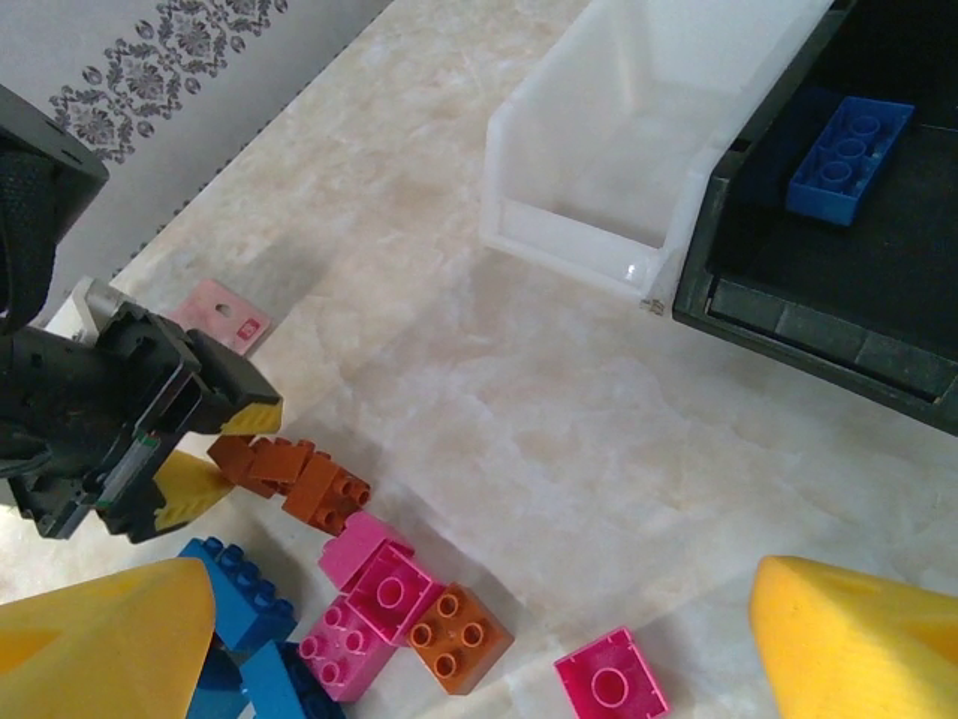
Q: If the camera were level and pointing due south, would the blue brick seen at (x=849, y=158) be toward the east or west?
A: West
Q: To make space for a caption beside the blue brick seen at (x=849, y=158), away from the red-and-white packet seen at (x=220, y=315), should the image be padded on the left or right edge?
A: Right
Q: Seen through the front of a slide of this image, which side holds the red-and-white packet seen at (x=220, y=315), left or right?
A: Left
